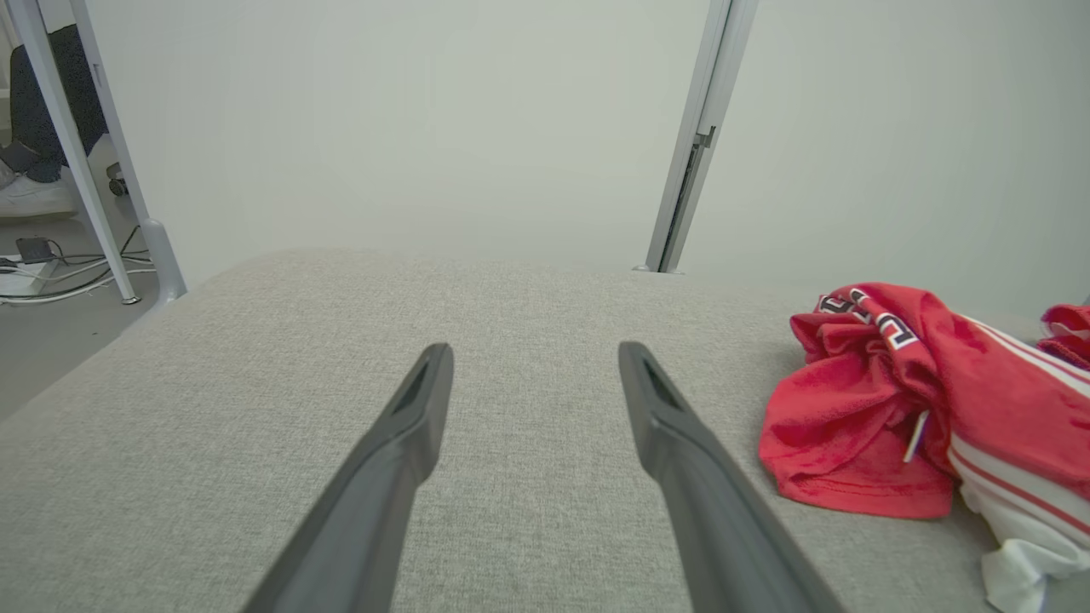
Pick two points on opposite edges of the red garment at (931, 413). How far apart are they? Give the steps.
Actual span ≈ 11.5 cm
Edges: (918, 517), (945, 306)
Span in the image = √((945 − 918)² + (517 − 306)²) = 213 px
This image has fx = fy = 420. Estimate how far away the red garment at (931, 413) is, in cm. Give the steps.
Distance from the camera = focal length × actual span ÷ span in the image = 420 × 11.5 ÷ 213 = 22.7 cm
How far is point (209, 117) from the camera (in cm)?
68.8
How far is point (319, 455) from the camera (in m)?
0.215
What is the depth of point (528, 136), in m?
0.710
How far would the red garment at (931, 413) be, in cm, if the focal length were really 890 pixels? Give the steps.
Distance from the camera = focal length × actual span ÷ span in the image = 890 × 11.5 ÷ 213 = 48.1 cm
